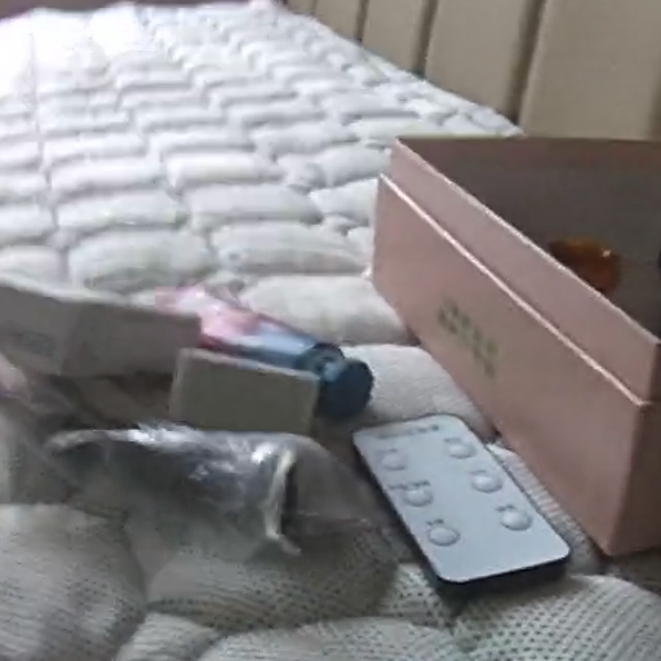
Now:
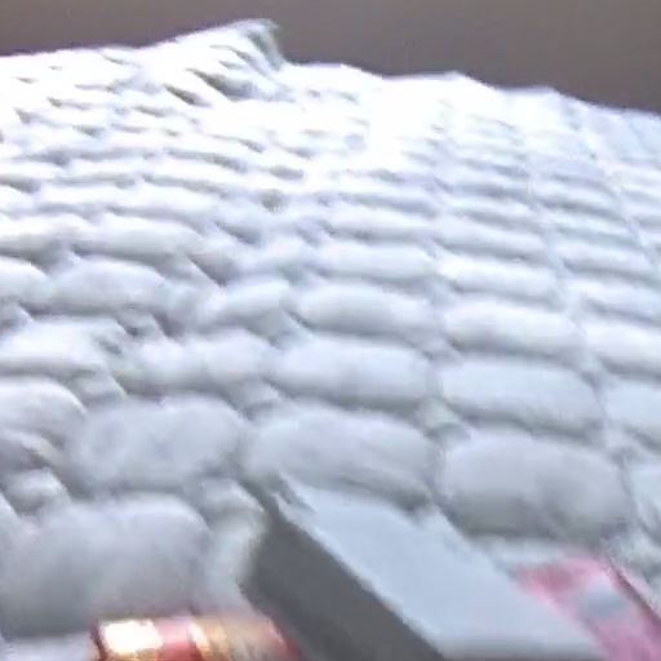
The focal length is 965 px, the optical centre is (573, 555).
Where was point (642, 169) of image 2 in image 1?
[209, 47]
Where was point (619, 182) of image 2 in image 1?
[188, 60]
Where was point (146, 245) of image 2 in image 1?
out of view
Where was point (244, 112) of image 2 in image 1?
out of view
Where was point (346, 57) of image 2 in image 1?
out of view
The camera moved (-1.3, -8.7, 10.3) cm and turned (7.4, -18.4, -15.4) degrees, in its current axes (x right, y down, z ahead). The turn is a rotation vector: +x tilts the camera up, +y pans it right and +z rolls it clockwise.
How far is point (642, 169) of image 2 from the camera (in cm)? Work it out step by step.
Match in image 1: (209, 47)
Lens distortion: too large to triangulate
Depth ≈ 85.8 cm
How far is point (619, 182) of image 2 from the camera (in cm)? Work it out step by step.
Match in image 1: (188, 60)
Lens distortion: too large to triangulate
Depth ≈ 79.2 cm
